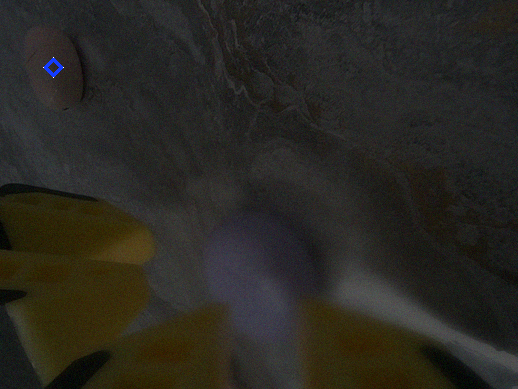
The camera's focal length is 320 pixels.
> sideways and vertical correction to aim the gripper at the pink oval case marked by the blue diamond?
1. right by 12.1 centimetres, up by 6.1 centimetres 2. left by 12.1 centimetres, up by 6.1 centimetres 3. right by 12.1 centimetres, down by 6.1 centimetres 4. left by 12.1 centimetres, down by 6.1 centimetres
2
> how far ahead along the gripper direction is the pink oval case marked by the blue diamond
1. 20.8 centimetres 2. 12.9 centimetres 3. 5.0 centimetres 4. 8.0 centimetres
2
